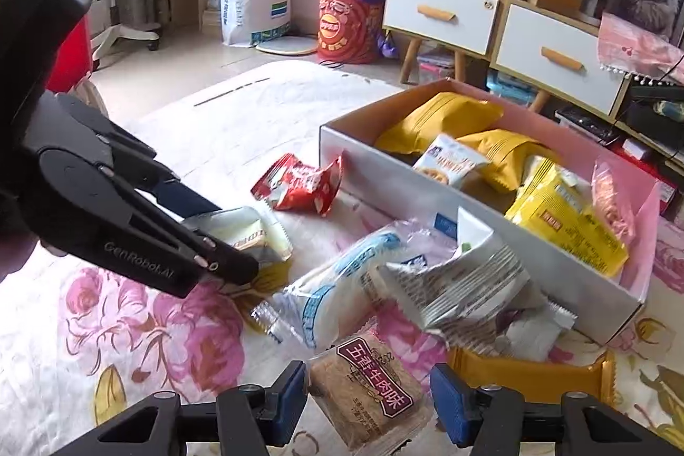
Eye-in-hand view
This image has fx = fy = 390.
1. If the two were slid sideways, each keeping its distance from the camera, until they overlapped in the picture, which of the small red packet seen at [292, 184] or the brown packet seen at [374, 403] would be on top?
the brown packet
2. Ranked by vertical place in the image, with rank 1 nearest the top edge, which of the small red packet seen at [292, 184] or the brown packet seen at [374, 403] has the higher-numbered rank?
the brown packet
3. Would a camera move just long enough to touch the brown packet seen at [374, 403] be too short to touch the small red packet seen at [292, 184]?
yes
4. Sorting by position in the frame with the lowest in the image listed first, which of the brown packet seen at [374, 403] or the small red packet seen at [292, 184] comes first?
the brown packet
